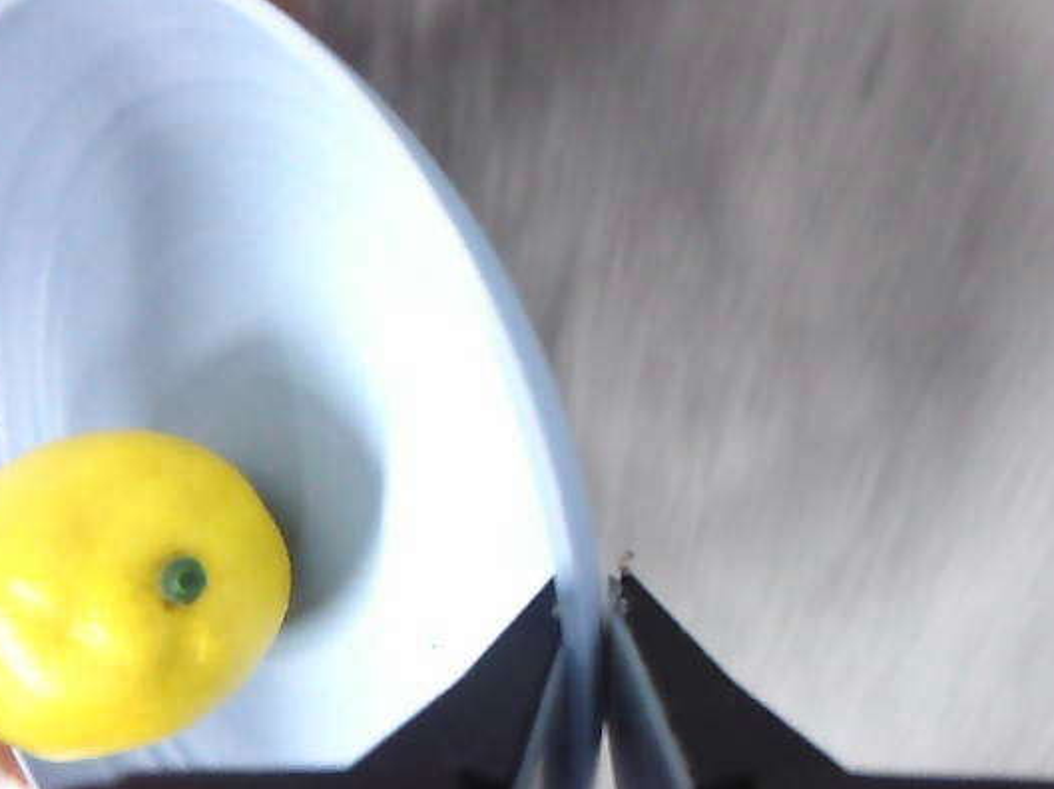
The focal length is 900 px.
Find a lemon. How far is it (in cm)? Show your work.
Position in the image: (118, 570)
Edge pixels: (114, 433), (114, 750)
Apparent span = 750 - 433 = 317 px
True span ≈ 5.5 cm
Depth = focal length × true span / apparent span = 900 × 5.5 / 317 = 15.6 cm
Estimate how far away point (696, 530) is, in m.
0.235
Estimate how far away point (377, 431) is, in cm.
16.8
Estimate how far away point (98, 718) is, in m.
0.150
